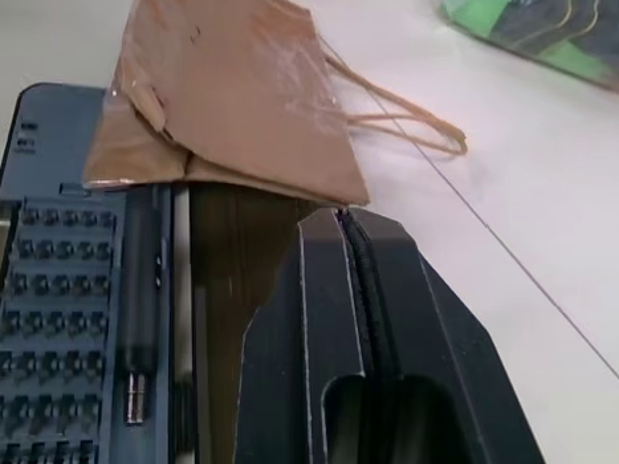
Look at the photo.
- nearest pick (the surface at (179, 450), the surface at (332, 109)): The surface at (179, 450)
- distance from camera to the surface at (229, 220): 264 mm
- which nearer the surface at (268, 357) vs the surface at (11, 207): The surface at (268, 357)
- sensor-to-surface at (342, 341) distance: 62 mm
